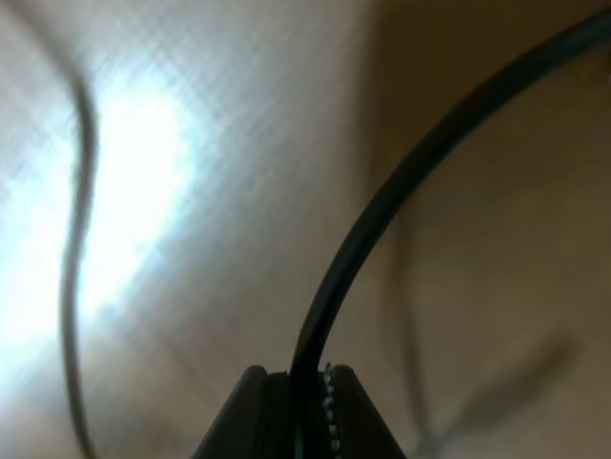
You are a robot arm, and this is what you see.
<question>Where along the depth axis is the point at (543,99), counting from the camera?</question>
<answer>126 mm.</answer>
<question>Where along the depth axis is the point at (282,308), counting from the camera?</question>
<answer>156 mm.</answer>
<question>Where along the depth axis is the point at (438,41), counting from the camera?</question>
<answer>121 mm.</answer>
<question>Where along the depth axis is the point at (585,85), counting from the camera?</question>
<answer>124 mm.</answer>
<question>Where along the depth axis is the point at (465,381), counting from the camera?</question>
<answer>166 mm.</answer>
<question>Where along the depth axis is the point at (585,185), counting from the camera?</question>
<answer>136 mm.</answer>
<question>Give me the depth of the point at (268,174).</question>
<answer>138 mm.</answer>
